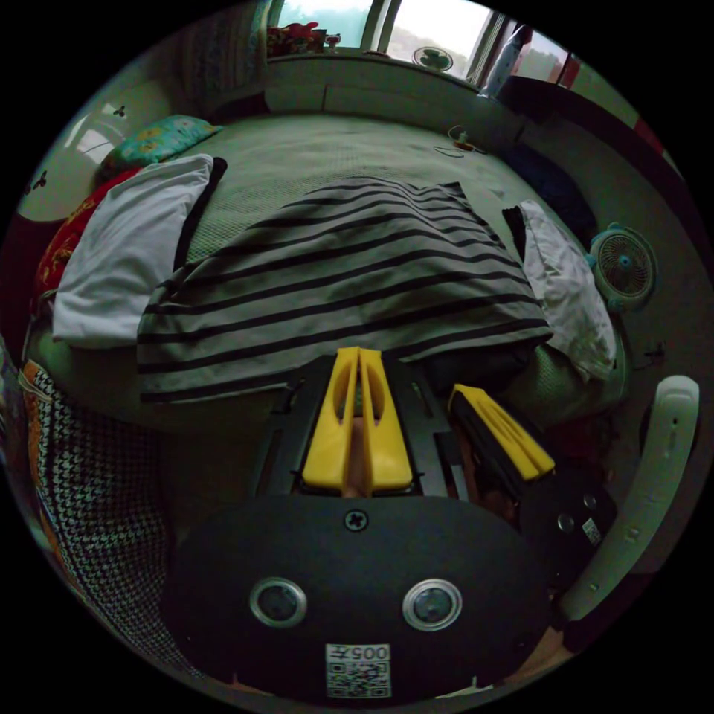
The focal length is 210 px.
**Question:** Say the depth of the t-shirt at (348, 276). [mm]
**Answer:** Its depth is about 276 mm.

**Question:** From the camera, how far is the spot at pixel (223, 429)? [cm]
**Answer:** About 24.1 cm.

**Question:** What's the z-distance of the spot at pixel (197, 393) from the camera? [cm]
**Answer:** The depth is 23.4 cm.

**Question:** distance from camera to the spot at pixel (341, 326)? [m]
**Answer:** The depth is 0.267 m.

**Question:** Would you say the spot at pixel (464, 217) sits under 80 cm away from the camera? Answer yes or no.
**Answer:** yes

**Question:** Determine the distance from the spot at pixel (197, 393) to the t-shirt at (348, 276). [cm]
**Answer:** That's roughly 26.7 cm.

